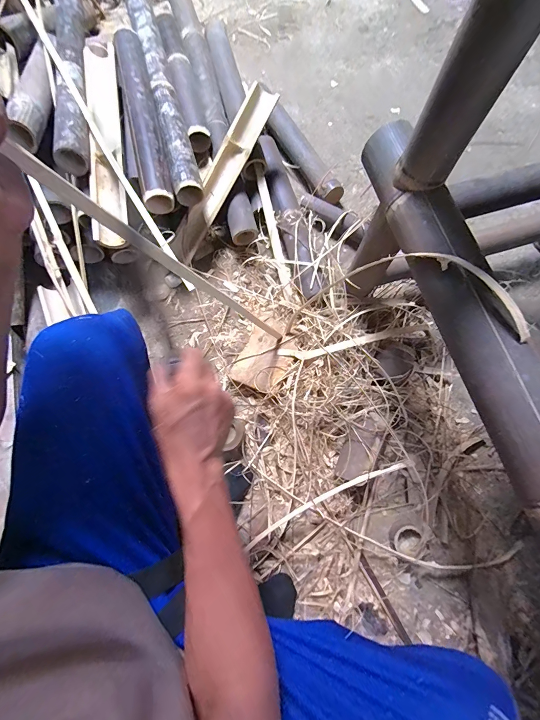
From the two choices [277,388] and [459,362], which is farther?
[277,388]

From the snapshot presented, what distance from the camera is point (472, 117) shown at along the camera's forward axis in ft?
1.12

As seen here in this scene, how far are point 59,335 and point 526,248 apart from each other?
998 millimetres

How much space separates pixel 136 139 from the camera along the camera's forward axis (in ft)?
2.17

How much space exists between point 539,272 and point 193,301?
0.84m

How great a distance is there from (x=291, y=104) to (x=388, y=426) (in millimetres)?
936

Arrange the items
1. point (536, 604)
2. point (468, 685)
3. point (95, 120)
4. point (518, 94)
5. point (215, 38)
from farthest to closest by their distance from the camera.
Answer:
point (518, 94) > point (215, 38) > point (95, 120) > point (536, 604) > point (468, 685)

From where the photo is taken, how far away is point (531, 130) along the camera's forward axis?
902 millimetres

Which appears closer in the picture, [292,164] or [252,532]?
[252,532]

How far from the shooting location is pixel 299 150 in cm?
84.3

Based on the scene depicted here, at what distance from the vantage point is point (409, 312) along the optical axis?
72.3 centimetres

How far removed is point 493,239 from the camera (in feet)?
2.29

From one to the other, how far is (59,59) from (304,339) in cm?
77.6

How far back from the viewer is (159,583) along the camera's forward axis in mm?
371

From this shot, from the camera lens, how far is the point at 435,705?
31.5 cm

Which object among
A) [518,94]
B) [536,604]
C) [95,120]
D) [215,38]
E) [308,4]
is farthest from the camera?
[308,4]

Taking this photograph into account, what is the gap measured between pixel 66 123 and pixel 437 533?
107.3 centimetres

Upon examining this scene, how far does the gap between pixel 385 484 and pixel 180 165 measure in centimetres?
78.6

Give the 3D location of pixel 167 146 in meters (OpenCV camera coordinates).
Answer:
(-0.214, -0.445, 0.676)

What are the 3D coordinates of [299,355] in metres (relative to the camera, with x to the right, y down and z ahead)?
(0.065, -0.011, 0.707)

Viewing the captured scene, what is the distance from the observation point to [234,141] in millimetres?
726

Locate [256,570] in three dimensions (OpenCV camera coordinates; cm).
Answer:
(-2.6, 41.1, 63.3)
